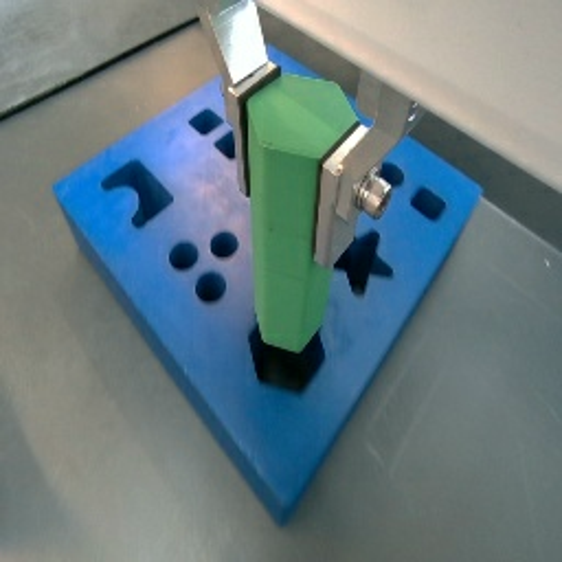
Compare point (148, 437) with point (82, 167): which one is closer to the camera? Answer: point (148, 437)
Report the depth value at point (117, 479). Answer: 20.2 cm
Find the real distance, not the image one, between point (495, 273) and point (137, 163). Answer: 29.7 cm
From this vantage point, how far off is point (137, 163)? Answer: 25.8 cm
